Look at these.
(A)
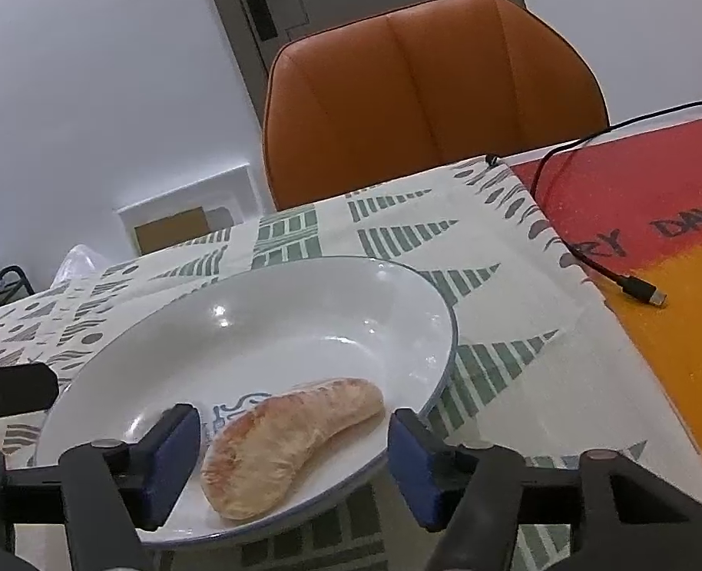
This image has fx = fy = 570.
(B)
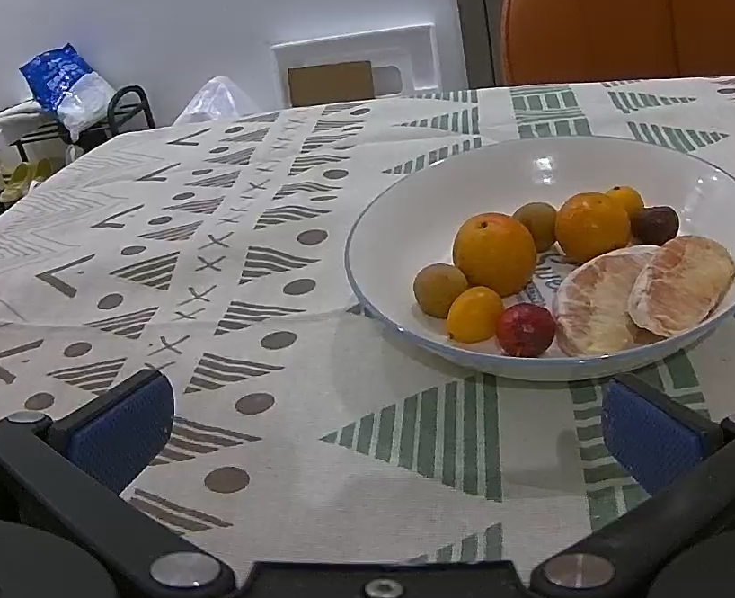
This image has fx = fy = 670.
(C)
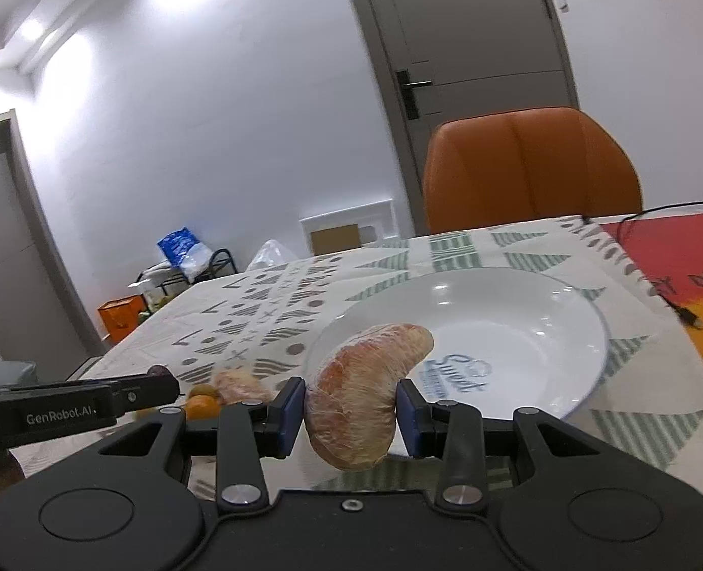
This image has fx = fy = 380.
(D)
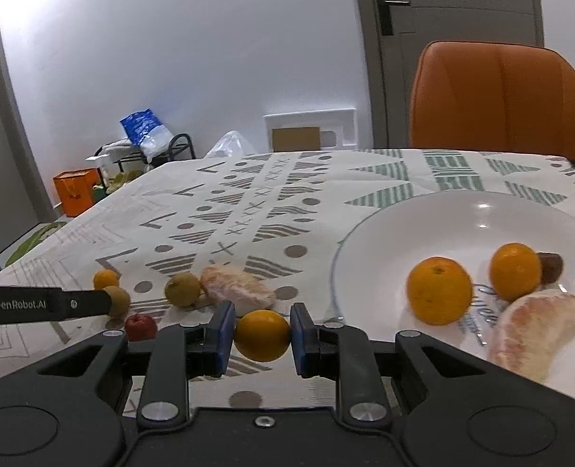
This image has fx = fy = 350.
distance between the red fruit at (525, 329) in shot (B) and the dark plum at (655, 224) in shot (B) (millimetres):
107
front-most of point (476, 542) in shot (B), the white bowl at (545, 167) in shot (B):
point (476, 542) in shot (B)
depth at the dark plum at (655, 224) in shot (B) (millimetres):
322
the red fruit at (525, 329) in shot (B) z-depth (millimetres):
275
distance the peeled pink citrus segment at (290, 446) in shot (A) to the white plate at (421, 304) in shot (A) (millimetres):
94
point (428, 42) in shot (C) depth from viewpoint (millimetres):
1383
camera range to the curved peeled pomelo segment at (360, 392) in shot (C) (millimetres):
125
